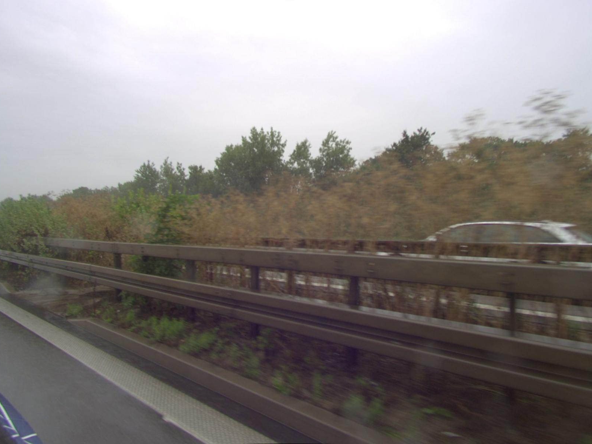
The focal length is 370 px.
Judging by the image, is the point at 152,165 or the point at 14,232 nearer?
the point at 14,232

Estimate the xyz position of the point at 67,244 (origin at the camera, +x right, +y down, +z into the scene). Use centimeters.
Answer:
(-478, 45, 766)

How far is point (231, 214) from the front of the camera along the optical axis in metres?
5.41

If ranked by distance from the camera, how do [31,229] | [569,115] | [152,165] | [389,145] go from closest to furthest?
[569,115], [31,229], [389,145], [152,165]

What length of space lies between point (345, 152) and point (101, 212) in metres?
29.5

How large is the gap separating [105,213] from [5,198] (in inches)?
146

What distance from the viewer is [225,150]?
48.0 m

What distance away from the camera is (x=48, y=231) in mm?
8810

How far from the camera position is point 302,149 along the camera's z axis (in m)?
38.4

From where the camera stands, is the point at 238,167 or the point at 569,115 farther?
the point at 238,167

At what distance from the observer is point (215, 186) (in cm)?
4540

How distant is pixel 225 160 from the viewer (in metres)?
44.5

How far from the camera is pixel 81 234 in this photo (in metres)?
9.10

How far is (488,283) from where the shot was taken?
8.28ft

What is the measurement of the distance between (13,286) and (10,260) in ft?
6.21

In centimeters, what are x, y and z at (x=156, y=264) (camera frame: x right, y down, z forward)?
(-323, 96, 850)

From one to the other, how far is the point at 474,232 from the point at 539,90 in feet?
4.13

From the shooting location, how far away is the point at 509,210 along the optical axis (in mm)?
2934

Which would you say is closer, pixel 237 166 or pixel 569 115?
pixel 569 115

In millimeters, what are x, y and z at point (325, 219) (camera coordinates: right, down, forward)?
(398, -25, 5070)

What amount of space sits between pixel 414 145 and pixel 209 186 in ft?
88.9

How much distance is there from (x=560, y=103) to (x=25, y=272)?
12427 mm

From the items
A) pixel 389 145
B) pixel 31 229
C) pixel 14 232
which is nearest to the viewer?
pixel 31 229
